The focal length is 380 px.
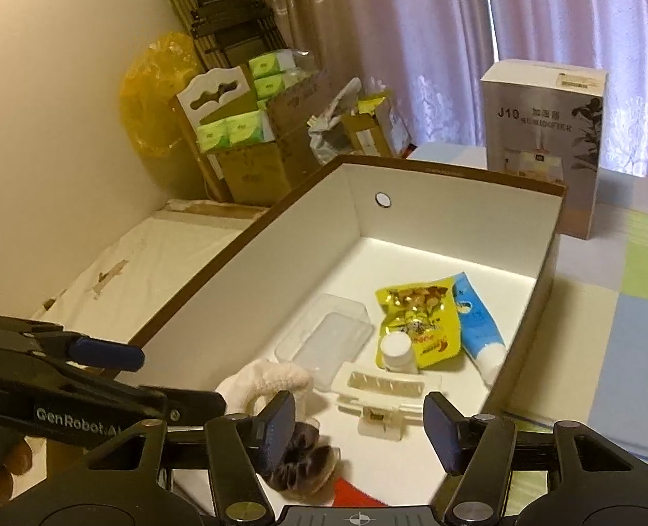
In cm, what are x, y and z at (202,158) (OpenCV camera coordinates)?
(-42.4, -36.9, 127.2)

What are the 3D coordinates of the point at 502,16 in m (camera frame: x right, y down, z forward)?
(0.590, -0.889, 1.048)

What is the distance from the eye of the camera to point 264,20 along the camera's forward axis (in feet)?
5.271

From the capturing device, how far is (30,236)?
1152 mm

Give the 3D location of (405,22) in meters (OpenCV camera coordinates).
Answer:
(0.290, -0.960, 1.290)

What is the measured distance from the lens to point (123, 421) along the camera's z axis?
0.122 metres

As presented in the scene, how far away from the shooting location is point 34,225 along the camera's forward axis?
1.156 meters

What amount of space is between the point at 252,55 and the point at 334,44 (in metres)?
0.379

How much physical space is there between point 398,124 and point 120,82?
3.526 feet

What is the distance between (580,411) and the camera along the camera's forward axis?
23.9 centimetres

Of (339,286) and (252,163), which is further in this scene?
(252,163)

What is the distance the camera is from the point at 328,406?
311 millimetres

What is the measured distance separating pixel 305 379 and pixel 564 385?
0.214 m

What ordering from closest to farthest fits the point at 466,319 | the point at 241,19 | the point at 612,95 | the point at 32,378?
the point at 32,378, the point at 466,319, the point at 612,95, the point at 241,19

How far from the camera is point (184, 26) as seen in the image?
1342 mm

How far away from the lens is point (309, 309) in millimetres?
410

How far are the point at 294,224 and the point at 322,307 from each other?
92 millimetres

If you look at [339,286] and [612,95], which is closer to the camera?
[339,286]

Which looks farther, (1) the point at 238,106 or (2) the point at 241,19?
(2) the point at 241,19

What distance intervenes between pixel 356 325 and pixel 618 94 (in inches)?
51.30

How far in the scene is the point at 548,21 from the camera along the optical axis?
968mm

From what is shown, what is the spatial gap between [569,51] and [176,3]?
1.514 meters

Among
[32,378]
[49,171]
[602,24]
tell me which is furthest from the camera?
[49,171]
